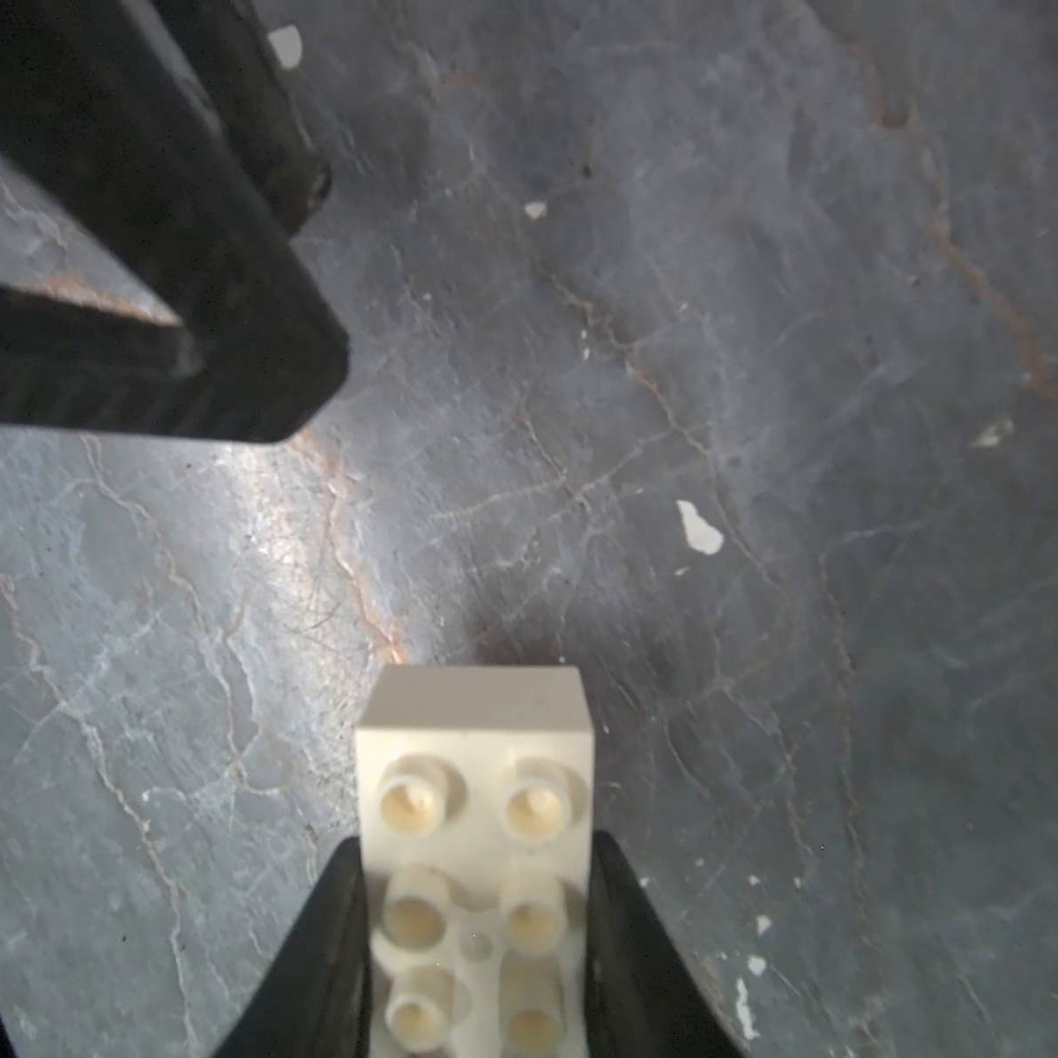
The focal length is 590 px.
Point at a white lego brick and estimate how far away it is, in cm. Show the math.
Position in the image: (474, 743)
Endpoints: (363, 862), (589, 862)
Apparent span = 589 - 363 = 226 px
Physical span ≈ 3.0 cm
Distance = focal length × physical span / apparent span = 590 × 3.0 / 226 = 7.8 cm
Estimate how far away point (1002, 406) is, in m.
0.11
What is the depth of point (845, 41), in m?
0.10
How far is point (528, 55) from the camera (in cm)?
10.7
